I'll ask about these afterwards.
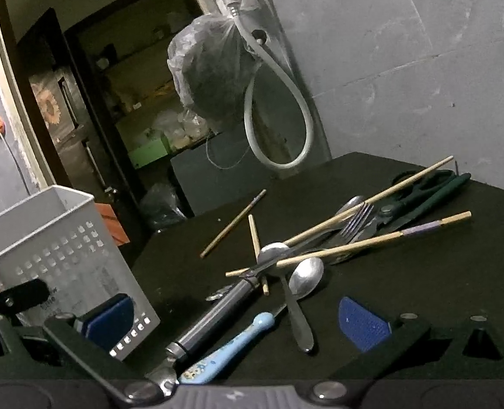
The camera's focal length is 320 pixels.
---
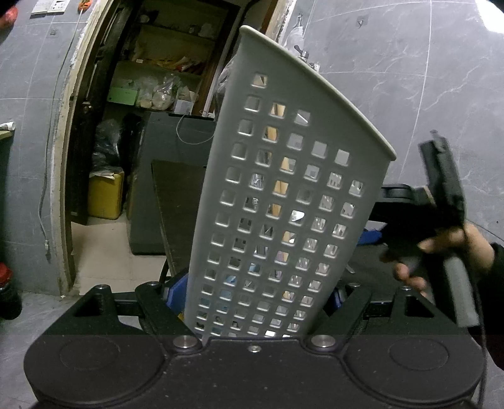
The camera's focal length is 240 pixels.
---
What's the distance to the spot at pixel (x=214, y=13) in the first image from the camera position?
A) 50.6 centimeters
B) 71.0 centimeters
B)
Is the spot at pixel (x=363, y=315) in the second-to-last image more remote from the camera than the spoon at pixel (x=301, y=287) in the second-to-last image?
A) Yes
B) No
B)
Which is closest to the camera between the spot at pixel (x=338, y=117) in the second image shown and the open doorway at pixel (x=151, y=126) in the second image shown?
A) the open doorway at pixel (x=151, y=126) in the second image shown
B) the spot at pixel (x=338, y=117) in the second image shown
B)
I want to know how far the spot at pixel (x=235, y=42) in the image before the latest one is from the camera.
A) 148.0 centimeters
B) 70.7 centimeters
B)
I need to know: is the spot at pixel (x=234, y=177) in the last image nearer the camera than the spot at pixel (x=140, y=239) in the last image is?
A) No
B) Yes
B)
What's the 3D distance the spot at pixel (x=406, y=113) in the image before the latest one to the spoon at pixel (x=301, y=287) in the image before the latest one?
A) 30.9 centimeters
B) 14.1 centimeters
A)
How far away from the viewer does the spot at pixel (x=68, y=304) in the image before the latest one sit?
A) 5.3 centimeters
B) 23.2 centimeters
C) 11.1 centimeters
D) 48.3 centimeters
B)
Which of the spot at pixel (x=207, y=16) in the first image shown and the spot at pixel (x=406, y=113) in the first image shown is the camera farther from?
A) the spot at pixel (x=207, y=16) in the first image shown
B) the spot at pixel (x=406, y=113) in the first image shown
A)
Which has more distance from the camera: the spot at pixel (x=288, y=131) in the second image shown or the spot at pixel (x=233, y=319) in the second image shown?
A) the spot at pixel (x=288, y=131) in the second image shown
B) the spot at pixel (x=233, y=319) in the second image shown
B)
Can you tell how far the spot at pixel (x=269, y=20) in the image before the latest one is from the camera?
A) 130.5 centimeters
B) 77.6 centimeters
B)
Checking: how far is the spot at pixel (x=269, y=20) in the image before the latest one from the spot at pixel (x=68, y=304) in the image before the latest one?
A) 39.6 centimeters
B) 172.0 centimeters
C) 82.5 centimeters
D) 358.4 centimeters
C)
